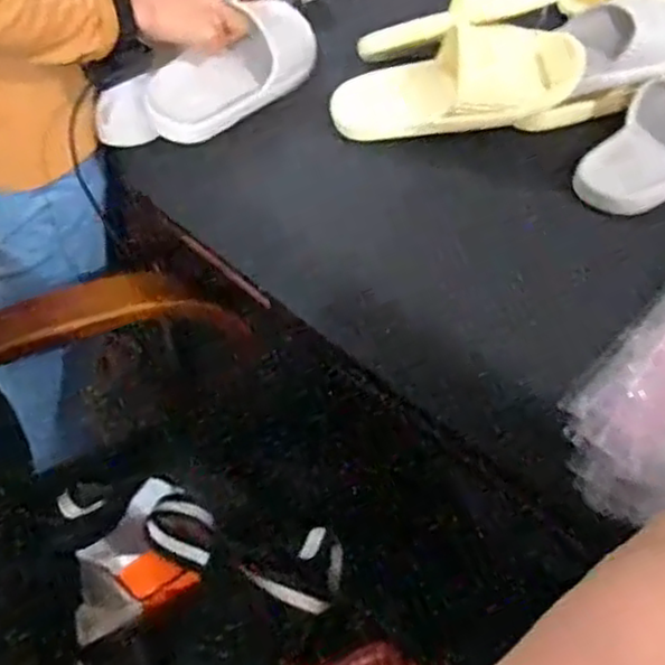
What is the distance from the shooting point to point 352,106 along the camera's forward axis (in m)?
0.81

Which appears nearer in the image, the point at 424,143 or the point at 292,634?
the point at 292,634

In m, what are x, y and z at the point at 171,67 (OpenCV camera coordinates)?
(-0.177, -0.292, 0.805)

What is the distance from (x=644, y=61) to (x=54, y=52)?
0.60 meters

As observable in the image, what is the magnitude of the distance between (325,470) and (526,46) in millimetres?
485

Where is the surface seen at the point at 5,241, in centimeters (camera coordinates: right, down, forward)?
(-35.8, -10.2, 83.4)

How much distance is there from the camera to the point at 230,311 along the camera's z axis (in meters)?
0.85

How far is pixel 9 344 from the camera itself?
840 millimetres

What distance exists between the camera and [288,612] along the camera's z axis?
2.535 ft

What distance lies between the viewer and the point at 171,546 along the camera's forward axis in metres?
0.76

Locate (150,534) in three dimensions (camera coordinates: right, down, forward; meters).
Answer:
(-0.169, 0.183, 0.750)

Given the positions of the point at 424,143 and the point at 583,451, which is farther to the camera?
the point at 424,143

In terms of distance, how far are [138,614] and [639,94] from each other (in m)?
0.71

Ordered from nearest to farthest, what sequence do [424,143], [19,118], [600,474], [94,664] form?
[600,474]
[94,664]
[19,118]
[424,143]

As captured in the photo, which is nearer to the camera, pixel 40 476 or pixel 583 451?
pixel 583 451

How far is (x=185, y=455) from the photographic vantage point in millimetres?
818

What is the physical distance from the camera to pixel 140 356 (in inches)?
33.52

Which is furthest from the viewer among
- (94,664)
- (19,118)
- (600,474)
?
(19,118)

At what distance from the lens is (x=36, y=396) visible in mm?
831

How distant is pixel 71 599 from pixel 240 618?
0.15m

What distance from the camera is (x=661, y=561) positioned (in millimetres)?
436

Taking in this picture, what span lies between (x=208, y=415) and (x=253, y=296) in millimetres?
134
